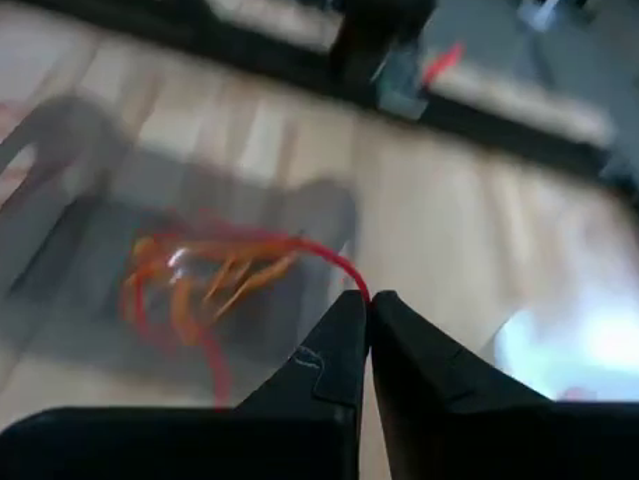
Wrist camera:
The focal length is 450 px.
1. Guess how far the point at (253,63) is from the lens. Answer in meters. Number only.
0.463
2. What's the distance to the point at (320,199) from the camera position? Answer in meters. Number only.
0.305
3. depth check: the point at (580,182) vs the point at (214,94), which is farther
point at (580,182)
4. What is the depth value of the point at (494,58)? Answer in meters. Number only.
2.801
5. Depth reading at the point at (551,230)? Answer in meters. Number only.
0.467
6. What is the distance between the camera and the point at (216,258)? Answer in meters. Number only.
0.319
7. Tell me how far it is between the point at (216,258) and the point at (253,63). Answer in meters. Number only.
0.240
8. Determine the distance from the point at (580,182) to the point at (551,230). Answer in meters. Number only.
0.121
